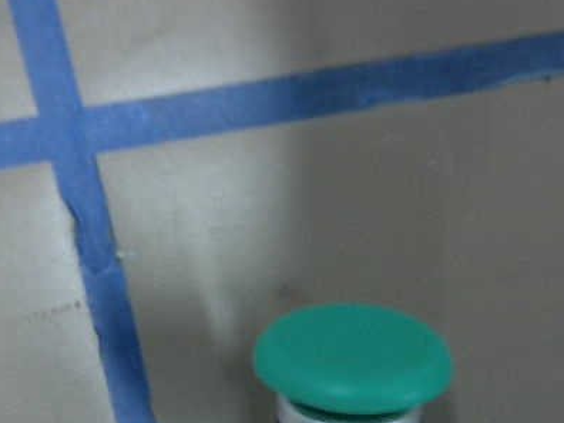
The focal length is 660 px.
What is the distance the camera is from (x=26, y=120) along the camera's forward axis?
14.8 cm

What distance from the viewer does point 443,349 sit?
13.1 centimetres

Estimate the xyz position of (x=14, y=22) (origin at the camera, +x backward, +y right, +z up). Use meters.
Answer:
(-0.144, -0.056, 0.040)

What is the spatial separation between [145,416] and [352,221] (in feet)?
0.232

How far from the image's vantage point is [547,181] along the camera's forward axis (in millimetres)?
154

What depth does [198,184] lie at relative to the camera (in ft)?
0.498

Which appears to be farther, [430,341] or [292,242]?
[292,242]

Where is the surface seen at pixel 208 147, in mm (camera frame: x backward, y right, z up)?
(-150, -16, 14)

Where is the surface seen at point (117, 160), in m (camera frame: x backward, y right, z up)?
(-0.150, -0.037, 0.011)

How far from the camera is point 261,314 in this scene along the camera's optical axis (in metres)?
0.158

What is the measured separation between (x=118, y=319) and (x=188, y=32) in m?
0.068

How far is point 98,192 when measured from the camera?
5.96 inches

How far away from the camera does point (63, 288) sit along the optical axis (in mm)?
156

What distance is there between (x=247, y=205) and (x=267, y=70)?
0.100 feet

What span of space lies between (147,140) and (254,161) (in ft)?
0.079

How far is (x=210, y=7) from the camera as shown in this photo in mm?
144

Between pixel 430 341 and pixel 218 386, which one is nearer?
pixel 430 341

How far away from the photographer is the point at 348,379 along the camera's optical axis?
0.120 metres

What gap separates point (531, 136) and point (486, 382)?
0.062m

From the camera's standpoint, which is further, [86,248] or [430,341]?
[86,248]

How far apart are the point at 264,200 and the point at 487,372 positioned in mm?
71
